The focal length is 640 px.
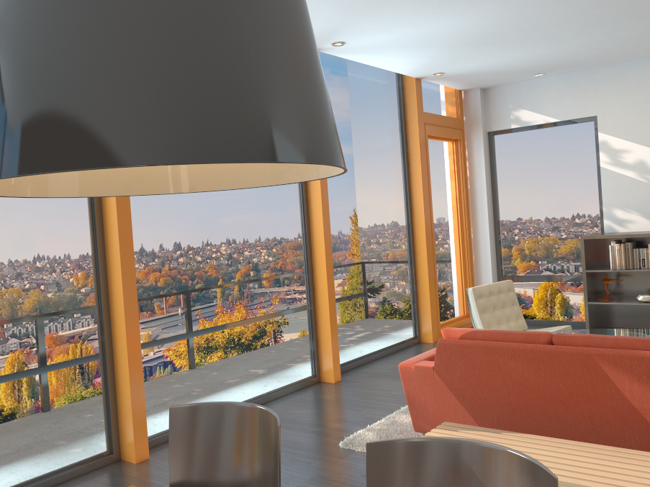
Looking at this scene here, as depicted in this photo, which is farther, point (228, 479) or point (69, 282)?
point (69, 282)

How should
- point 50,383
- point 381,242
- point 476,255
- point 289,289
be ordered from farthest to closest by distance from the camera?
point 476,255 > point 381,242 > point 289,289 > point 50,383

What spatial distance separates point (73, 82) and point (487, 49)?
6.23 metres

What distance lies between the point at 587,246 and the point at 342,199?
2.94 m

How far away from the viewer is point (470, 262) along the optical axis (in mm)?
8490

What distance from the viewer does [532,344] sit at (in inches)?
133

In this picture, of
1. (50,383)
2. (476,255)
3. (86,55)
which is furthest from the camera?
(476,255)

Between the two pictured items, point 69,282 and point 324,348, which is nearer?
point 69,282

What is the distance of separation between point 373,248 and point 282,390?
202 centimetres

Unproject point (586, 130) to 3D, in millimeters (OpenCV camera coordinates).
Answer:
(3207, -1388, 7791)

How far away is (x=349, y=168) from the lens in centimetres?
670

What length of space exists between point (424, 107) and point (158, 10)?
7.38 m

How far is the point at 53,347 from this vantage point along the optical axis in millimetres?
4071

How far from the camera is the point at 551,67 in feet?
24.5

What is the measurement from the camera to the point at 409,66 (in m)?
6.90

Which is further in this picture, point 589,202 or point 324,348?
point 589,202

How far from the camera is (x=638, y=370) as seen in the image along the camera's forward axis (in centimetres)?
305

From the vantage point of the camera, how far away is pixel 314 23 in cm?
517

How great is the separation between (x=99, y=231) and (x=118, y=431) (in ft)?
4.48

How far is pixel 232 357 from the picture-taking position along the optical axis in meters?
5.28

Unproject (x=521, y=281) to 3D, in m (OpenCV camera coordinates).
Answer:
(2.59, 0.50, 8.40)

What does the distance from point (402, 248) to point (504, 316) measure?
179 cm

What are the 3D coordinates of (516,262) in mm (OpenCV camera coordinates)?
(2539, 247, 8452)
